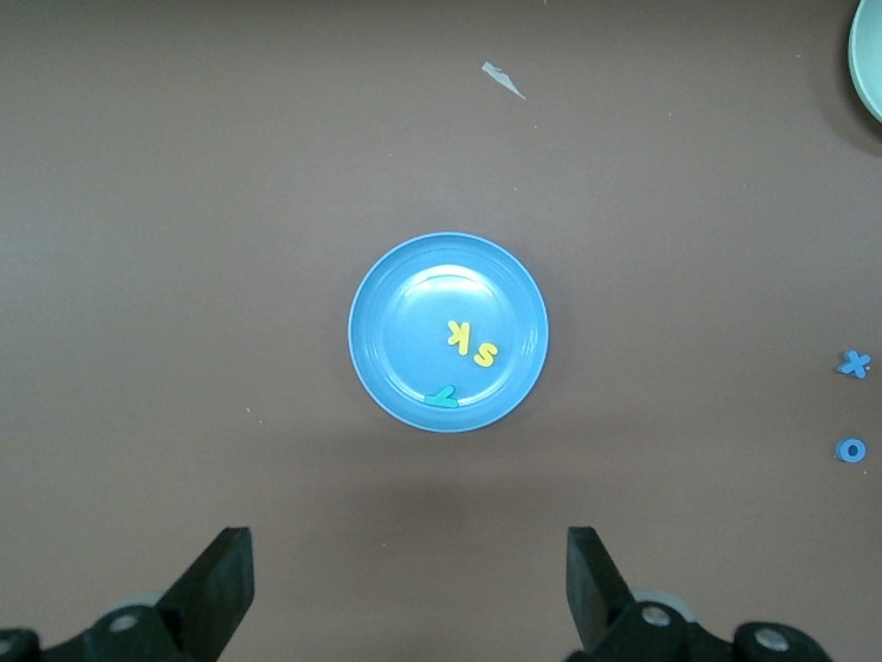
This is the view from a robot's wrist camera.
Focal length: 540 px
Edge to edge, the blue plate at column 448, row 317 spans 0.196 m.
